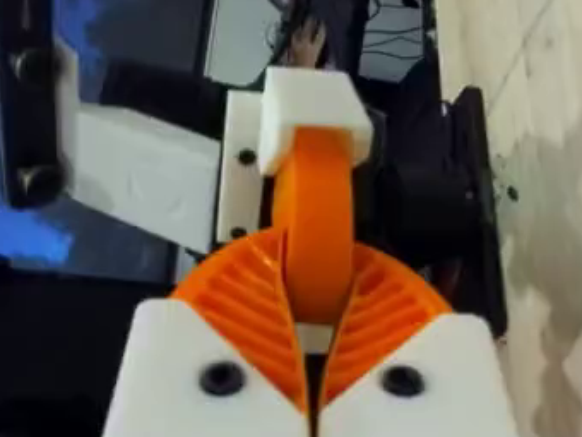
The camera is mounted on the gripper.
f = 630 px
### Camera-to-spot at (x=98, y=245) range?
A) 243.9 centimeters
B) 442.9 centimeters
A)

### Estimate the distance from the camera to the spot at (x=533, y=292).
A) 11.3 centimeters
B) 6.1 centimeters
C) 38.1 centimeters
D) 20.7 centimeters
C)

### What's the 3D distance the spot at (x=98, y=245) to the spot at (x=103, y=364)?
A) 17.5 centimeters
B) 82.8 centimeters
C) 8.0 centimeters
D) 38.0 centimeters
B)

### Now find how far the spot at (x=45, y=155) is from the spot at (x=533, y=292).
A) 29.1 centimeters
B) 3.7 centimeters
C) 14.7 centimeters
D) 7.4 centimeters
A)

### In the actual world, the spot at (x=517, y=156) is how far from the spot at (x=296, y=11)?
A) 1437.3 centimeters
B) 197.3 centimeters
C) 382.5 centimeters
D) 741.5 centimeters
B)

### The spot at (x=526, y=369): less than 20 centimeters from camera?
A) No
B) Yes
A)

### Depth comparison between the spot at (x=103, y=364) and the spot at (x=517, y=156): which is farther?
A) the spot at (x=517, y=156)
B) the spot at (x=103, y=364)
B)

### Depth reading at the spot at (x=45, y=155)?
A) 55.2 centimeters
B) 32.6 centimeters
B)

